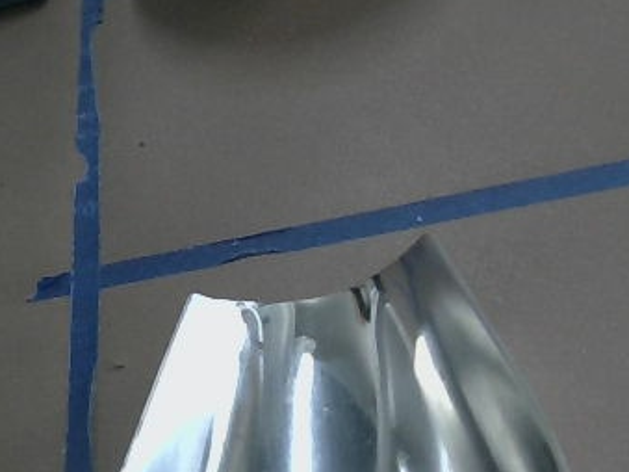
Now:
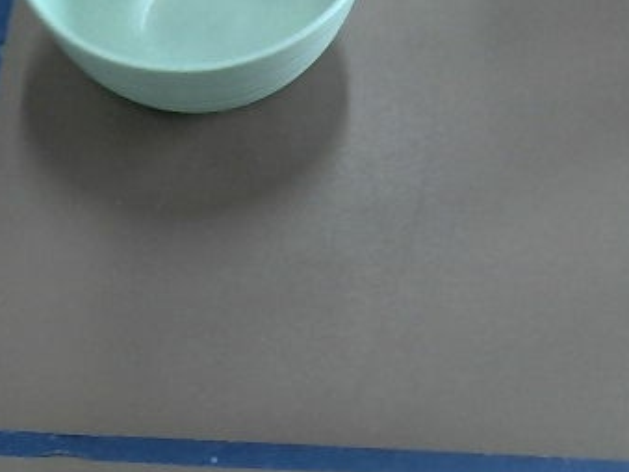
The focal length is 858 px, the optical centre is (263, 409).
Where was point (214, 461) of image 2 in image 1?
[420, 221]
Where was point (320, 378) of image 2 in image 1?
[511, 122]
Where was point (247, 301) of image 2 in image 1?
[409, 81]
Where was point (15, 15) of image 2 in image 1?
out of view
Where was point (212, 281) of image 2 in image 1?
[366, 74]
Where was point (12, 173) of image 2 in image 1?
[136, 45]
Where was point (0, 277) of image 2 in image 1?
[145, 126]
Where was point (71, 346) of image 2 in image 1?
[234, 162]
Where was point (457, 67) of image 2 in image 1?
out of view
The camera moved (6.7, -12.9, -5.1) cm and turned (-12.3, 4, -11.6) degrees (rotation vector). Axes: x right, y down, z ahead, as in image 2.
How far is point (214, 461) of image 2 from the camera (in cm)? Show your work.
Match in image 1: (420, 221)
Lens distortion: small
Without the rotation = (420, 221) rotated by (12.3, -4, 11.6) degrees = (423, 53)
Disparity in y = 53 - 461 = -408 px
Pixels from centre = 53 - 409 = -356 px
Depth = (focal length * move down - pixels from centre * move ahead) / disparity = (858 * (-12.9) - (-356) * (-5.1)) / (-408) = (-11068.2 - 1815.6) / (-408) = -12883.8 / (-408) = 31.6 cm
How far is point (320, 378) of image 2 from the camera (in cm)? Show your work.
Match in image 1: (511, 122)
Lens distortion: small
Without the rotation = (511, 122) rotated by (12.3, -4, 11.6) degrees = (543, -35)
Disparity in y = -35 - 378 = -413 px
Pixels from centre = -35 - 409 = -444 px
Depth = (focal length * move down - pixels from centre * move ahead) / disparity = (858 * (-12.9) - (-444) * (-5.1)) / (-413) = (-11068.2 - 2264.4) / (-413) = -13332.6 / (-413) = 32.3 cm
